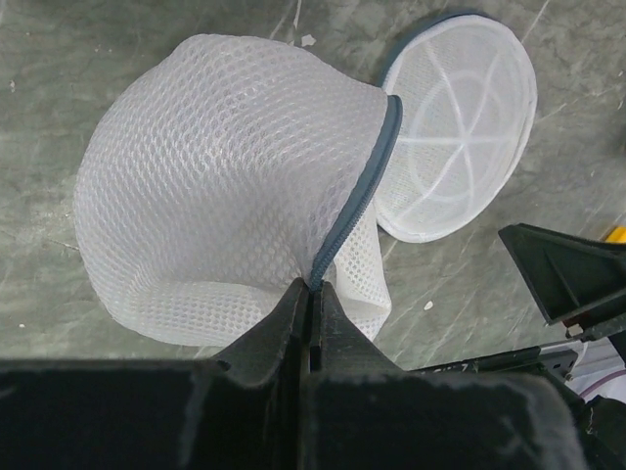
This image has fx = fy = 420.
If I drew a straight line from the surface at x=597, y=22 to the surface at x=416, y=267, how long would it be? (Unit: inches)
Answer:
9.7in
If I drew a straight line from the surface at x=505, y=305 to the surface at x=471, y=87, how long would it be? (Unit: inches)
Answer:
9.6in
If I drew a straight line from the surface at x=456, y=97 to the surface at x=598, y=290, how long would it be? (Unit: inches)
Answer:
6.6in
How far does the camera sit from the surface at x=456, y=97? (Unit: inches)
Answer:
10.9in
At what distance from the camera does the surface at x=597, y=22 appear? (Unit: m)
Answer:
0.327m
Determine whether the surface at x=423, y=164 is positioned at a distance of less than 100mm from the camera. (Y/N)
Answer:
N
